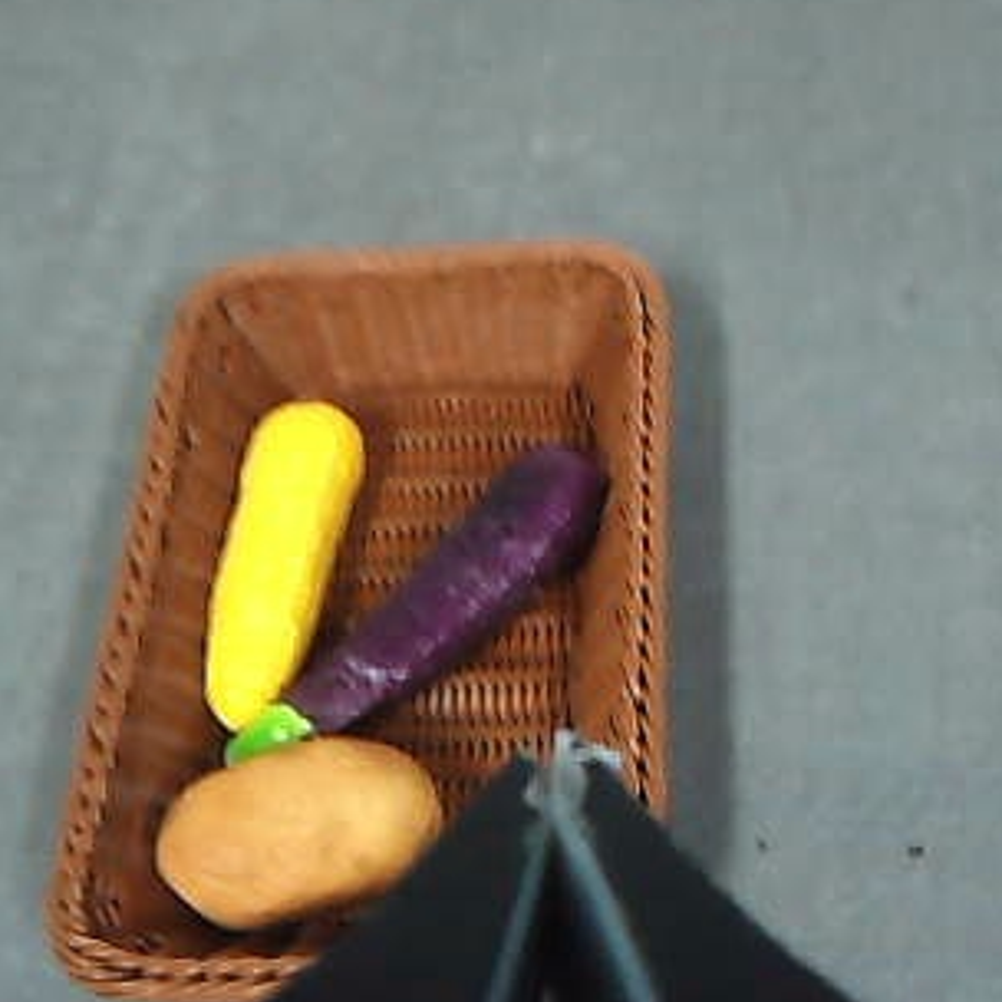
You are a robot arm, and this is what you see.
1. Measuring each object's horizontal distance from the right edge of the image, which is farther, the yellow corn or the purple eggplant?
The yellow corn.
2. After a left-right flip of the image, is the purple eggplant to the right or left of the yellow corn?
Left.
